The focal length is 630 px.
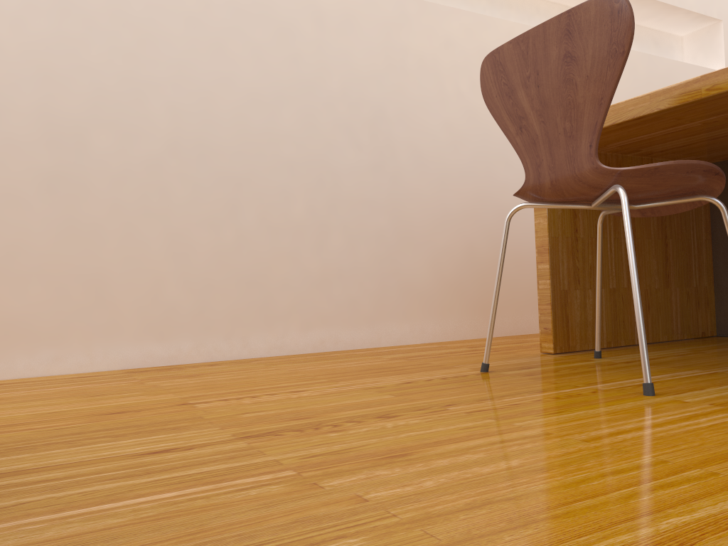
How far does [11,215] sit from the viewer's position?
1.58m

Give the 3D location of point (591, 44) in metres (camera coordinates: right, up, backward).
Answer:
(0.41, 0.41, -1.12)

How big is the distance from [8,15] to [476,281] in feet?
5.36

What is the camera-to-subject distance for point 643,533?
46 cm

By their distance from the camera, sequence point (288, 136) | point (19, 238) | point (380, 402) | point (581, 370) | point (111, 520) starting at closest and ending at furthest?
point (111, 520)
point (380, 402)
point (581, 370)
point (19, 238)
point (288, 136)

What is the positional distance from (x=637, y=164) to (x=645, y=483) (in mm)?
1494

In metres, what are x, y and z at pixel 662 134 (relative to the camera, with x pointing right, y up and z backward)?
(0.76, 0.35, -1.60)

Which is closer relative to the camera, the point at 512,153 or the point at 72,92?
the point at 72,92

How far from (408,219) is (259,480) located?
1600 millimetres

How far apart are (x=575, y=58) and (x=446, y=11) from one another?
4.13 ft

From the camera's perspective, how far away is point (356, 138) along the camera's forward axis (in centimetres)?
207

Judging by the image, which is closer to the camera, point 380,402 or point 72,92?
point 380,402

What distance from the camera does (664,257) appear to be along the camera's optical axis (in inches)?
75.4

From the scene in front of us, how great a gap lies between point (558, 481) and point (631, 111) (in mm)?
1113

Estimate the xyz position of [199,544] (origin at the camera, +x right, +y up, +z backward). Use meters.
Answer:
(-0.12, -0.20, -0.48)

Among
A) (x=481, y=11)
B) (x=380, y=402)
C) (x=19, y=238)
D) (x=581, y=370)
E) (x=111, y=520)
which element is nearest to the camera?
(x=111, y=520)

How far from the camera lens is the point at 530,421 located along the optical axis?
86 centimetres

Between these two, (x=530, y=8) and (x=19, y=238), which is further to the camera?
(x=530, y=8)

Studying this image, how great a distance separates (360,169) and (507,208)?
644 millimetres

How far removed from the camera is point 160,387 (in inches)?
51.9

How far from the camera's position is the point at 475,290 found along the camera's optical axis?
2290 millimetres

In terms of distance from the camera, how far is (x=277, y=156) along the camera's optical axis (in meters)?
1.93

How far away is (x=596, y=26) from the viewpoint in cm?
111
